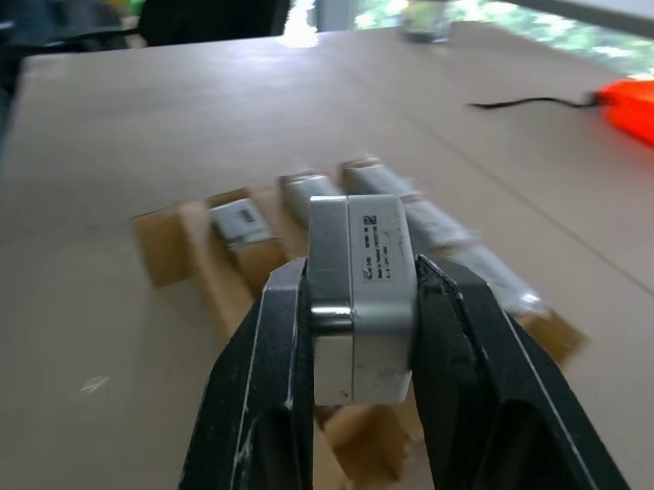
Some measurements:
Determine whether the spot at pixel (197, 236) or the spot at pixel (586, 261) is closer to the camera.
the spot at pixel (197, 236)
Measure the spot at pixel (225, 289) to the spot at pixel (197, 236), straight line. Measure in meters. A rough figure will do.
0.04 m
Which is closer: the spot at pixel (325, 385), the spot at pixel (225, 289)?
the spot at pixel (325, 385)
